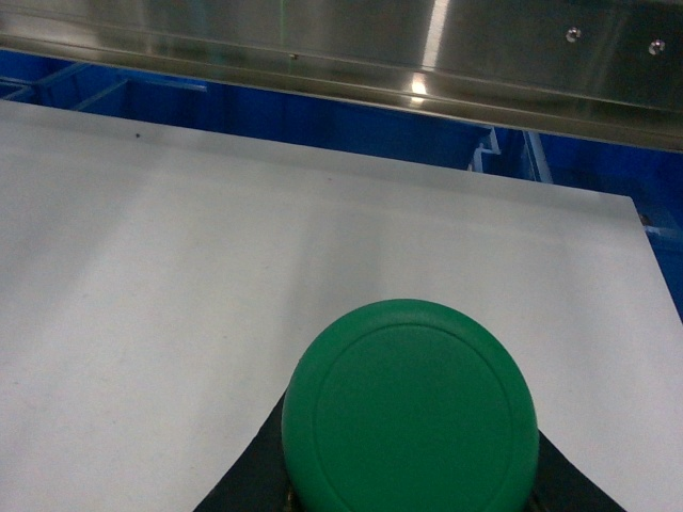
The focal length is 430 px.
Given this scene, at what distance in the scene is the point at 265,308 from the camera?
12.38 inches

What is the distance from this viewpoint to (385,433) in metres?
0.06

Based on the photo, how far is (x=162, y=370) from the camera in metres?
0.28

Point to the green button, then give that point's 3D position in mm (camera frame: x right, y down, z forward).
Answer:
[411, 410], at (9, 22, 64)

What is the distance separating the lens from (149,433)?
0.25 metres

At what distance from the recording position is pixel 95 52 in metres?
0.36

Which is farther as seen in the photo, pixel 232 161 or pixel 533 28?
pixel 232 161

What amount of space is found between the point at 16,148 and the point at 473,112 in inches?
16.84

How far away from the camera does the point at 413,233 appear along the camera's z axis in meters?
0.37

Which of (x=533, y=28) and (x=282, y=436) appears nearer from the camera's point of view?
(x=282, y=436)

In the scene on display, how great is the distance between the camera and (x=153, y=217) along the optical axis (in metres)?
0.36

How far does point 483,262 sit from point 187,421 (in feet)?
0.83

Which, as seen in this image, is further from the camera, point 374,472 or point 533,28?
point 533,28

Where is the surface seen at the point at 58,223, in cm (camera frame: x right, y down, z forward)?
(-24.5, -3.3, 35.6)

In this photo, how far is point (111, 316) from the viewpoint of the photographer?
0.30 metres

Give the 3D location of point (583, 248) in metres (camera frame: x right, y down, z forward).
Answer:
(0.208, -0.013, 0.381)

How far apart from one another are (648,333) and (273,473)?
1.191ft

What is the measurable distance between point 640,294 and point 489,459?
0.37 meters
